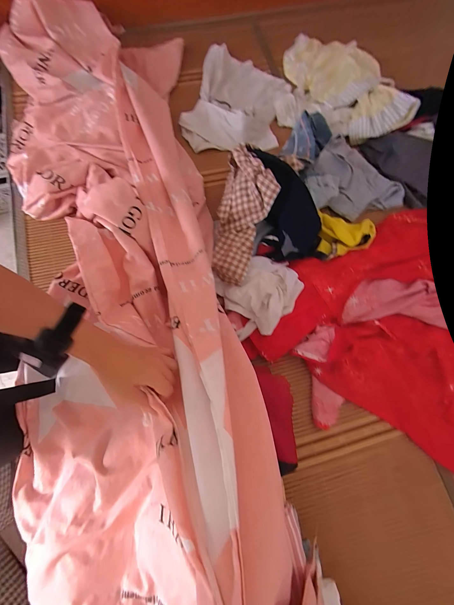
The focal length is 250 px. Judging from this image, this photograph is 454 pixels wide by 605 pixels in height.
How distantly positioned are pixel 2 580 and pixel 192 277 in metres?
1.177

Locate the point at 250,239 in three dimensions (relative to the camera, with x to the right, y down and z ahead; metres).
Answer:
(0.058, -0.158, 0.635)

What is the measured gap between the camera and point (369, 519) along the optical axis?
57.0cm

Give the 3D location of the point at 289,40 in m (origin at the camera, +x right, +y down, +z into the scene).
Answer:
(0.254, -1.061, 1.030)

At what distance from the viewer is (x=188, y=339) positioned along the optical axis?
1.329 feet

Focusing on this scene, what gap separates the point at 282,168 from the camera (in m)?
0.656

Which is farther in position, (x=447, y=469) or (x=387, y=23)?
(x=387, y=23)

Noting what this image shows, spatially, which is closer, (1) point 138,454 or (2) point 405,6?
(1) point 138,454

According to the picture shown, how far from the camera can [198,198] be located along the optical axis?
2.277 feet

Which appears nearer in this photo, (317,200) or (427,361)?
(427,361)

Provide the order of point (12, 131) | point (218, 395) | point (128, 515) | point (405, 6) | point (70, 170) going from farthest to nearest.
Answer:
point (405, 6)
point (12, 131)
point (70, 170)
point (128, 515)
point (218, 395)

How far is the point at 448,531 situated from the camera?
0.573 meters

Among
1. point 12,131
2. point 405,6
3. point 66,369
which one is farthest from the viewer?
point 405,6

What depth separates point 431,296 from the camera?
0.621 metres

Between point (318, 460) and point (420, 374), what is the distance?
31.2cm

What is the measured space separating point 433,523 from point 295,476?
12.71 inches

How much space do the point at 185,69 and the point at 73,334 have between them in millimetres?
891

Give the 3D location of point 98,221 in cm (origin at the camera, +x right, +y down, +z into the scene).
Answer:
(-28.2, -17.7, 55.7)

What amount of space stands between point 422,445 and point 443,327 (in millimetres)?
283

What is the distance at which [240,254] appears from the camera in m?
0.633

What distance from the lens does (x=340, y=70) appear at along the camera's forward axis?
0.789 metres

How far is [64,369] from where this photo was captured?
0.576m

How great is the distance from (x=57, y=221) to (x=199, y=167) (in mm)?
436
